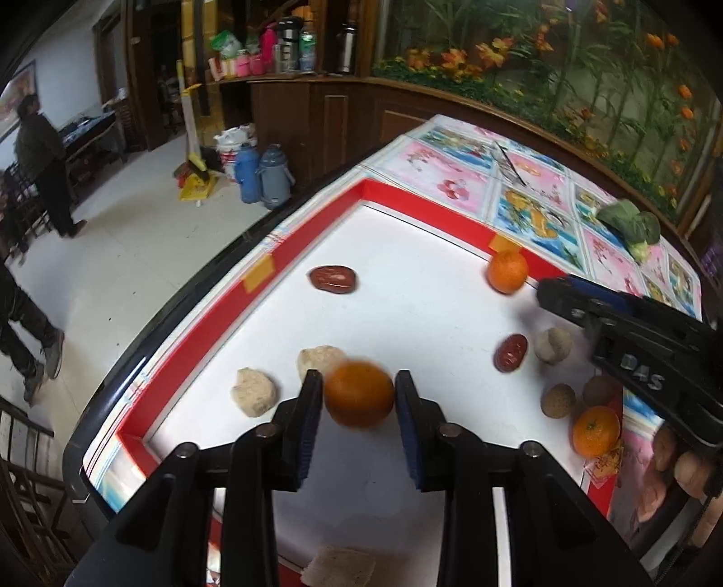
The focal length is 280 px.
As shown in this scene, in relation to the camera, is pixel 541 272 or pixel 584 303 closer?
pixel 584 303

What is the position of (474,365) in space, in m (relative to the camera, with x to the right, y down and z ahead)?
(0.067, 0.035, 0.150)

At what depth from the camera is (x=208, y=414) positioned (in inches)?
4.70

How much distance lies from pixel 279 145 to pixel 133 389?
1466 mm

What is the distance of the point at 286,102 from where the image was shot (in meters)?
1.039

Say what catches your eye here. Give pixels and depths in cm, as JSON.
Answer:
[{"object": "date", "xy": [333, 279], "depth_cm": 16.5}]

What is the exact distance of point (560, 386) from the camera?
13.0cm

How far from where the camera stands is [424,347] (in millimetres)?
155

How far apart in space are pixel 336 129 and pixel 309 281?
1285 mm

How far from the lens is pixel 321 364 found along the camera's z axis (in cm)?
12.9

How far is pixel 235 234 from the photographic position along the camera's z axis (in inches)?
50.05

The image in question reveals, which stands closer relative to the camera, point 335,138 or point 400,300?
point 400,300

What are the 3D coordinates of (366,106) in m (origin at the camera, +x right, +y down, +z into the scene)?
(0.038, -0.914, 1.043)

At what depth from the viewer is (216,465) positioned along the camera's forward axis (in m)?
0.064

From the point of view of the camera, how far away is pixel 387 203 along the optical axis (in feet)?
0.728

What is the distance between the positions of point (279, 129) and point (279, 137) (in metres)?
0.048

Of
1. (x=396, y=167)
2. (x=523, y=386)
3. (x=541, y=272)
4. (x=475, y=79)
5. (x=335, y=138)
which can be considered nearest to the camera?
(x=523, y=386)

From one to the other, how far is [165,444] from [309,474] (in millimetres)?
78
